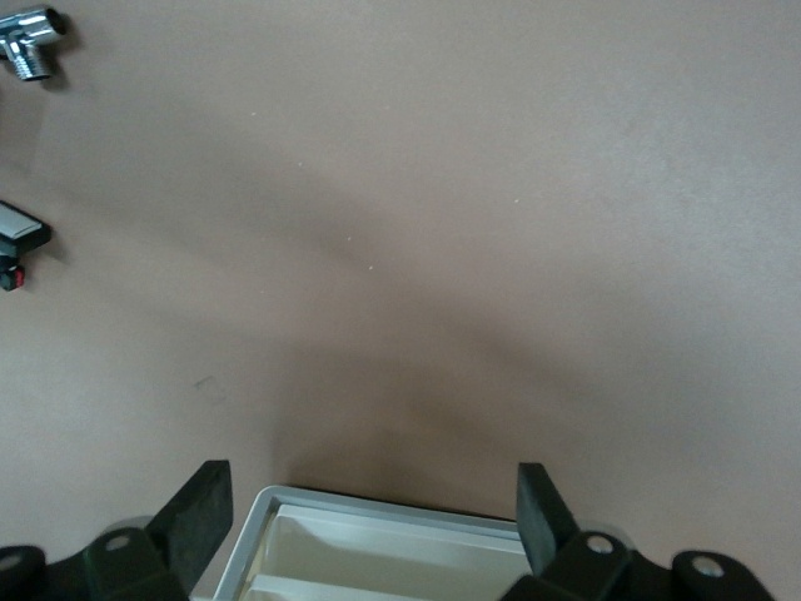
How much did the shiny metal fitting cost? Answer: Can't tell from the photo.
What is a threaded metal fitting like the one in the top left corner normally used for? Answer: It is normally used to connect pipes or hoses.
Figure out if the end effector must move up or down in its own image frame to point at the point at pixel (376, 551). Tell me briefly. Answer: Down, in its own frame.
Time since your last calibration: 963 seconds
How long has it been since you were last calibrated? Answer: It has been 963 seconds since my last calibration.
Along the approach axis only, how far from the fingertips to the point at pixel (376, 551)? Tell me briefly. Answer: 9.4 inches ahead.
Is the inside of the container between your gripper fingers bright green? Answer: No, the inside of the container is white or off-white, not green.
